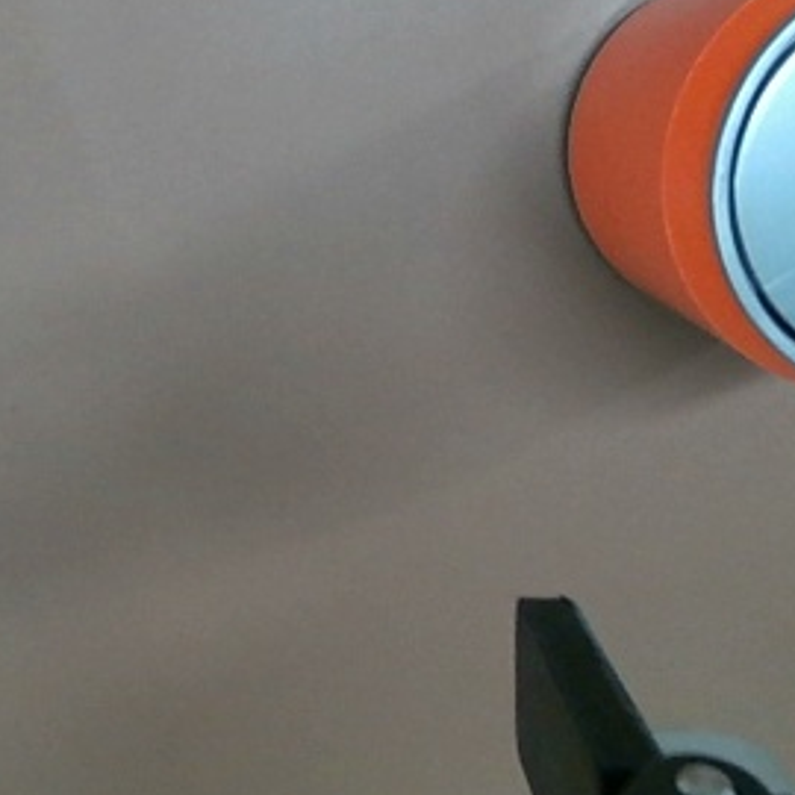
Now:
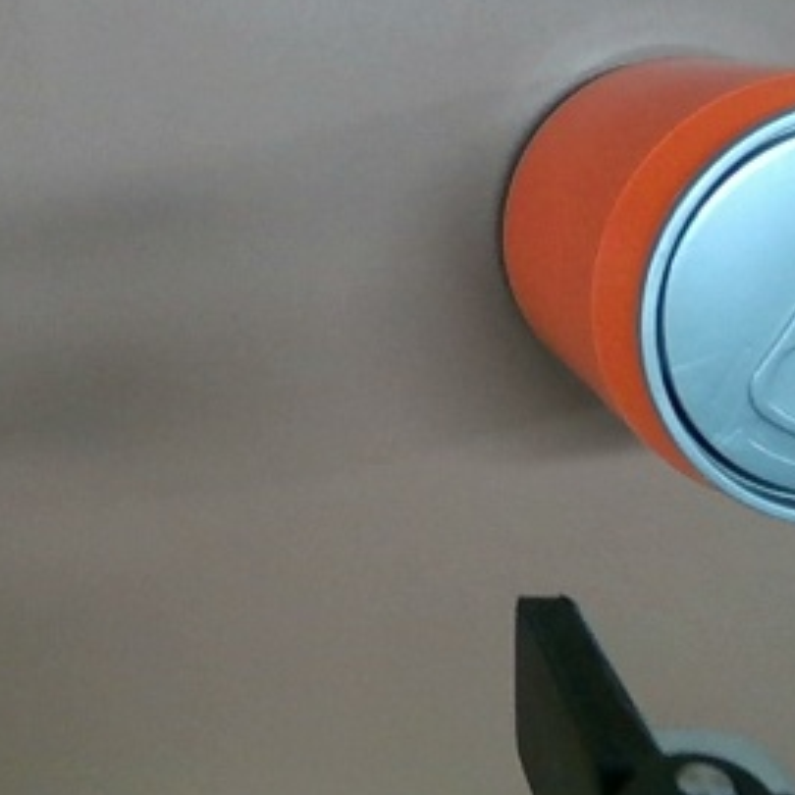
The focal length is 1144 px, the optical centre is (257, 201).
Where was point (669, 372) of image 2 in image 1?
[763, 289]
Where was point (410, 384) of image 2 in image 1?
[524, 366]
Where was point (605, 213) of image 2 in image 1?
[659, 150]
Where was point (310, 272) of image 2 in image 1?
[396, 282]
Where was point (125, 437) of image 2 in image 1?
[260, 487]
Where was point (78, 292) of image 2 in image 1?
[178, 359]
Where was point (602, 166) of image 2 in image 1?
[646, 105]
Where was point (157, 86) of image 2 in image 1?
[202, 144]
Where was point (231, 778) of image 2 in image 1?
out of view
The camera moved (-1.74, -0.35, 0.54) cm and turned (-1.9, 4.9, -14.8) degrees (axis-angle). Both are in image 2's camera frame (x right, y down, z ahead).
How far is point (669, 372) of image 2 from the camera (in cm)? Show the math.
Match in image 1: (763, 289)
Lens distortion: small
Corrected for the turn = (763, 289) rotated by (1.9, -4.9, 14.8) degrees = (617, 359)
Parallax in x = 617 - 669 = -52 px
Pixels from centre = 617 - 257 = 360 px
Depth = (focal length * move right - pixels from centre * move ahead) / parallax = (1144 * (-1.74) - 360 * 0.54) / (-52) = (-1990.56 - 194.4) / (-52) = -2184.96 / (-52) = 42.0 cm
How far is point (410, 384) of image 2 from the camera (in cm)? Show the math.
Match in image 1: (524, 366)
Lens distortion: small
Corrected for the turn = (524, 366) rotated by (1.9, -4.9, 14.8) degrees = (378, 375)
Parallax in x = 378 - 410 = -32 px
Pixels from centre = 378 - 257 = 121 px
Depth = (focal length * move right - pixels from centre * move ahead) / parallax = (1144 * (-1.74) - 121 * 0.54) / (-32) = (-1990.56 - 65.34) / (-32) = -2055.9 / (-32) = 64.2 cm
